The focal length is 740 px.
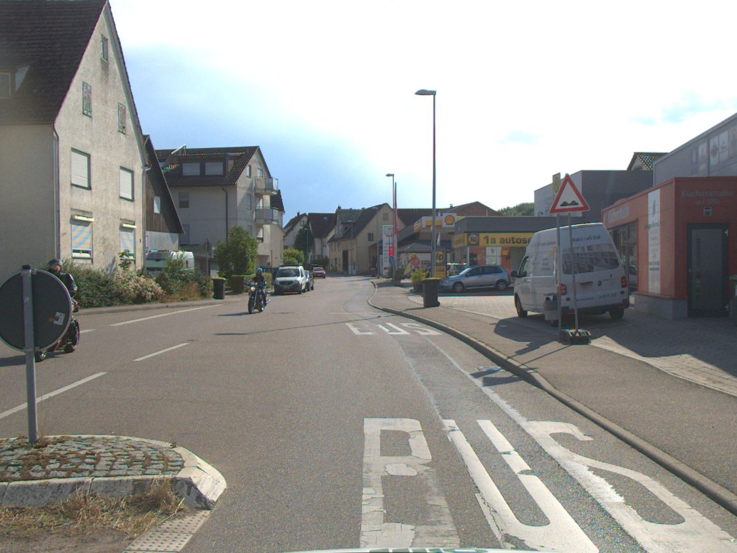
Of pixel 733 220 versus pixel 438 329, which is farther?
pixel 438 329

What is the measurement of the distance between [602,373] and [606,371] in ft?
0.86

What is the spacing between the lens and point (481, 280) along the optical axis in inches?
1720

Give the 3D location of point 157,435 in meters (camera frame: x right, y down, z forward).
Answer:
(-1.98, 1.42, 7.05)

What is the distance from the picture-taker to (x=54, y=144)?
93.5 feet

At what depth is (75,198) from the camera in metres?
30.2

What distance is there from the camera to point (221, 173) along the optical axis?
67.4 meters

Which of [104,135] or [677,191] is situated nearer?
[677,191]

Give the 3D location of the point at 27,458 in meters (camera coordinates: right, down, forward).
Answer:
(-2.33, 1.18, 5.15)

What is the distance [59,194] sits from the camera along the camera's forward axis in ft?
94.1

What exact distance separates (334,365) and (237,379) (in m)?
2.06

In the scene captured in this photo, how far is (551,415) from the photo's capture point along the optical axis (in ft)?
26.8

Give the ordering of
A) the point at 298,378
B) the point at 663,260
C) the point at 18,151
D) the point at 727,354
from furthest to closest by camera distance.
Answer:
the point at 18,151 → the point at 663,260 → the point at 727,354 → the point at 298,378

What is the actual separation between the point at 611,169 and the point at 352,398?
4056cm

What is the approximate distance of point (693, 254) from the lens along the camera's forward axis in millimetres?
17315

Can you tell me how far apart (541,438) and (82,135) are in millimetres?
28354

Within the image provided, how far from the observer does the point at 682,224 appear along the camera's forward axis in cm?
1726

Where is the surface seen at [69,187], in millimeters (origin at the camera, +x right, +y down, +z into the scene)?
(-11802, -3338, 29690)

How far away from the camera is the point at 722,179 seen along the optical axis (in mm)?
17109

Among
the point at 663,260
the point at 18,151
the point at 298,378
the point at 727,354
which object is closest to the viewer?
the point at 298,378

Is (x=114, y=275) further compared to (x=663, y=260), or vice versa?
(x=114, y=275)

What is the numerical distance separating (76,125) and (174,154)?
38.7 metres

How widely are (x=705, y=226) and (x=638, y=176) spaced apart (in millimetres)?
30266
